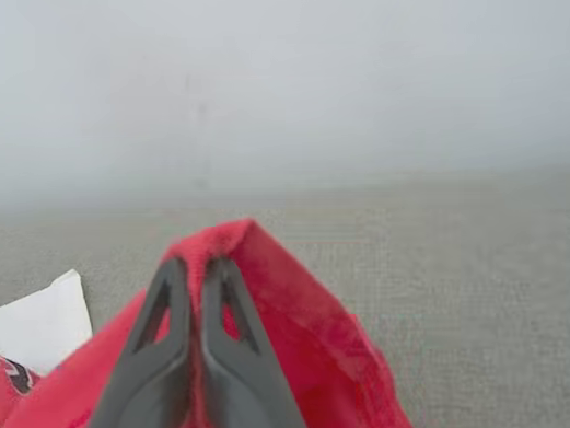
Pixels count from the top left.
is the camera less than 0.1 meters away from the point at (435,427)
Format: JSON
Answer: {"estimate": false}
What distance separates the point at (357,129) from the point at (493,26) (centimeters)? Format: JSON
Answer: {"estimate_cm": 13.8}
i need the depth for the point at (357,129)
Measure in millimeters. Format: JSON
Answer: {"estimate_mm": 533}
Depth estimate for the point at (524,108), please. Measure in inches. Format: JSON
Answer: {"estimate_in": 19.9}
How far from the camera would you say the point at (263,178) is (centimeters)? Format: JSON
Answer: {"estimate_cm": 57.7}
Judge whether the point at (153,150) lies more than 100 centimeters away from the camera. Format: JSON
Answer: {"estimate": false}
